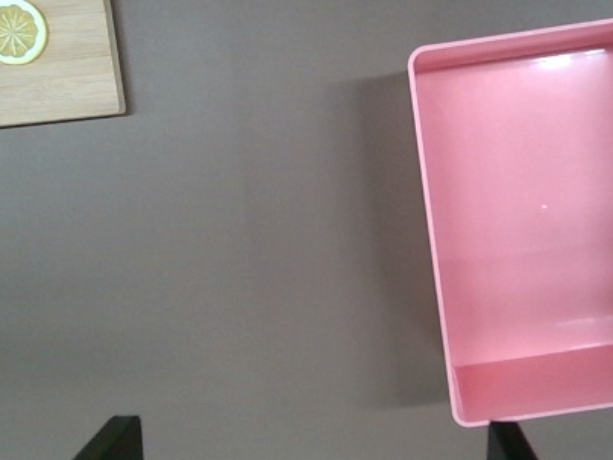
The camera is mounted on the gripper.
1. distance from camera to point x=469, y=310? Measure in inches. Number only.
22.8
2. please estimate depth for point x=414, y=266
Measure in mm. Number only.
576
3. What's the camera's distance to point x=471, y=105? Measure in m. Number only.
0.542
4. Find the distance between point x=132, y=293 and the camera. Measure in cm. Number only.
60.6
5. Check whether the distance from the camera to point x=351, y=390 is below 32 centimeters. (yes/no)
No.
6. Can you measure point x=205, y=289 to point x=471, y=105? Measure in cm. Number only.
31.6
